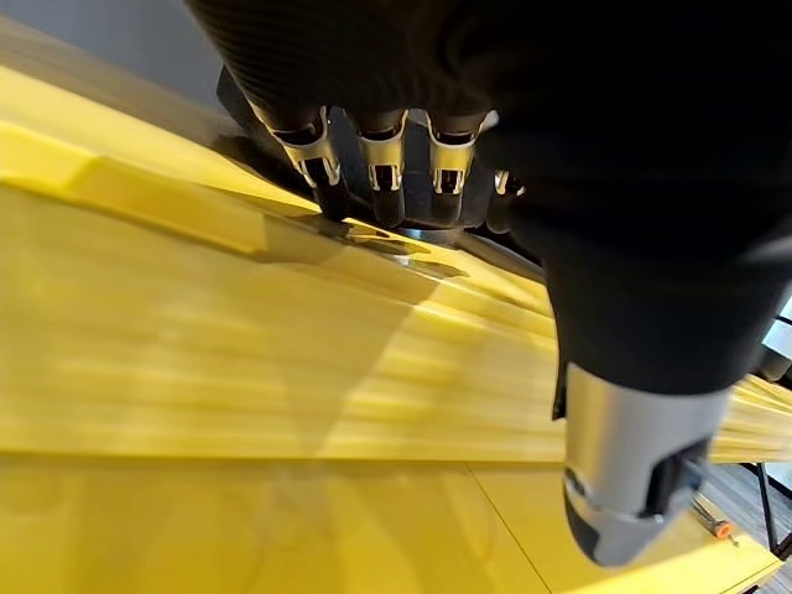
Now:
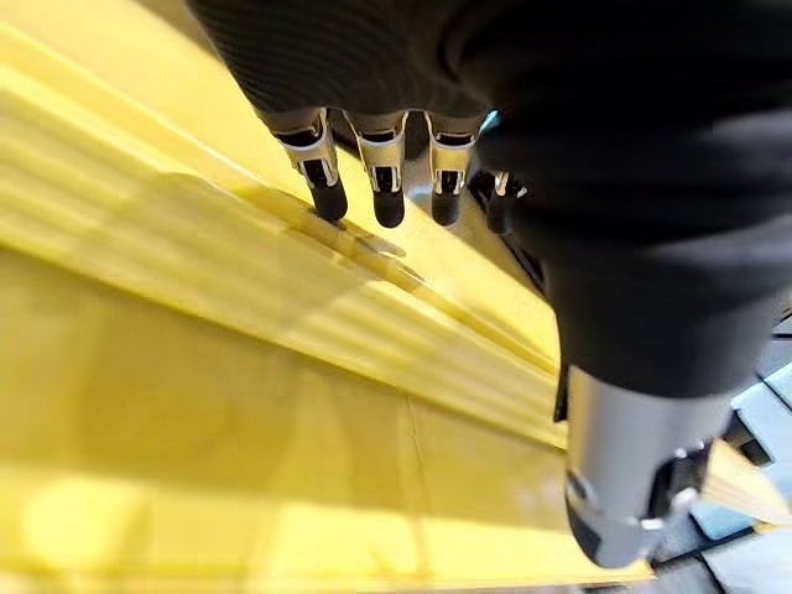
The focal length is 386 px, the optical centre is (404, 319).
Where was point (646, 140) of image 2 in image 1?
on the gripper
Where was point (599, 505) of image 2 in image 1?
on the gripper
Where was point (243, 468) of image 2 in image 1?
out of view
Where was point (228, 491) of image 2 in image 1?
out of view
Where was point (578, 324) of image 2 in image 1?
on the gripper
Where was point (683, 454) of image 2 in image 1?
on the gripper
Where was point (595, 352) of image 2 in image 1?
on the gripper
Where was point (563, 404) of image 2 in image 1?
on the gripper
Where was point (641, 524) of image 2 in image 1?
on the gripper
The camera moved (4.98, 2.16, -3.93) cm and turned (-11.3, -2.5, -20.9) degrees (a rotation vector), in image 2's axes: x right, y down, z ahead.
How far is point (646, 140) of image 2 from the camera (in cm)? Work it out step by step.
Same point in image 1: it moves with the camera, so can't triangulate
Estimated depth ≈ 4.3 cm
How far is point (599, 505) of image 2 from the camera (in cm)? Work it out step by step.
Same point in image 1: it moves with the camera, so can't triangulate
Estimated depth ≈ 7.8 cm
